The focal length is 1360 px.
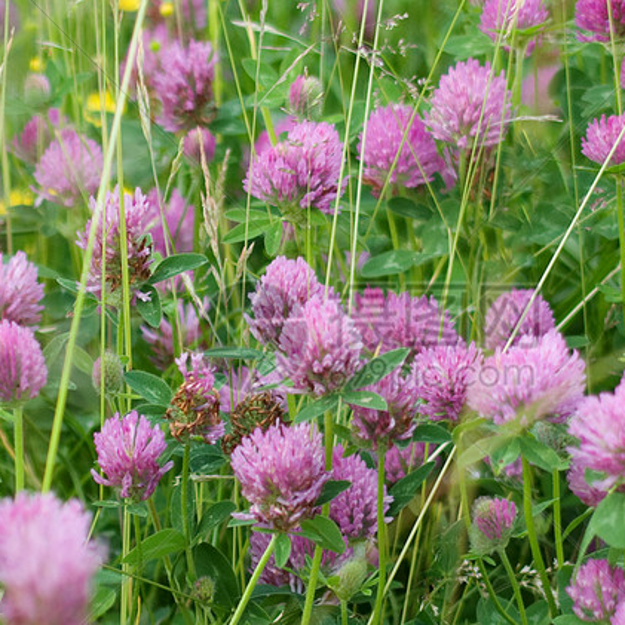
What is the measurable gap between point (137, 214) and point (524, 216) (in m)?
0.55

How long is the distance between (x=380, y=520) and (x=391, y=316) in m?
0.29

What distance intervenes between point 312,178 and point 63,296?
38 cm

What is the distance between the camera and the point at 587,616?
119cm

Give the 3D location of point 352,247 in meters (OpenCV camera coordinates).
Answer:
(0.04, -0.07, 1.49)

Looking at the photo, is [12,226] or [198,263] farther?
[12,226]

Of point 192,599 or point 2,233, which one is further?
point 2,233

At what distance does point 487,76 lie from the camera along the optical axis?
159 cm

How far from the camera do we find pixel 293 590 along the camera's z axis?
1.37 m

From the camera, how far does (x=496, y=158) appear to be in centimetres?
165

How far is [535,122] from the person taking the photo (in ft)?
6.59

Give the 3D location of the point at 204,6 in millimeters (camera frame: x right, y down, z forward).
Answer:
(-188, -534, 2390)

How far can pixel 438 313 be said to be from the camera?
149cm

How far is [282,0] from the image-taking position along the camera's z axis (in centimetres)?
268

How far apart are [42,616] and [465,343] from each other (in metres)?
0.89

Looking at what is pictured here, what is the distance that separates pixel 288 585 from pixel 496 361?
0.32 meters

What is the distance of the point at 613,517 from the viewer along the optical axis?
3.62 feet

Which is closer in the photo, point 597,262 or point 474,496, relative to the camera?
point 474,496

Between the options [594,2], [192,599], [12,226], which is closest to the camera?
[192,599]

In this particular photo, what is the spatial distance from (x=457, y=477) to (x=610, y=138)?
0.51 meters

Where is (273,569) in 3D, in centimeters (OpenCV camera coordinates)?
(-4, 26, 139)

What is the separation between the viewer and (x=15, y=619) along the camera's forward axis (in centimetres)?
74

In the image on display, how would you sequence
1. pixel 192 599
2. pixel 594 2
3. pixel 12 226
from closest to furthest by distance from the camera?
pixel 192 599
pixel 594 2
pixel 12 226
